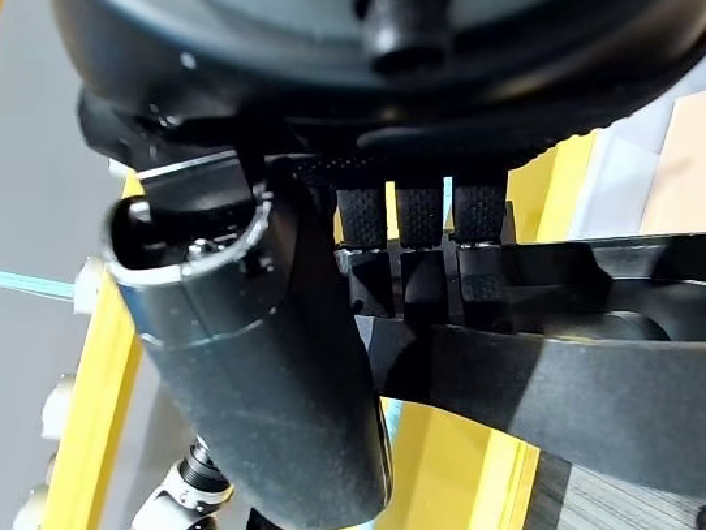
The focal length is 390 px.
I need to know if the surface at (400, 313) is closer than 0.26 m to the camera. Yes
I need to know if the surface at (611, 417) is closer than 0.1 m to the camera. Yes
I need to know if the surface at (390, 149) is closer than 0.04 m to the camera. No
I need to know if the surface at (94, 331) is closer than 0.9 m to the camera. Yes
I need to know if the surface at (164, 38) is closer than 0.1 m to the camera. Yes
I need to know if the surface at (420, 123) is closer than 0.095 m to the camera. Yes
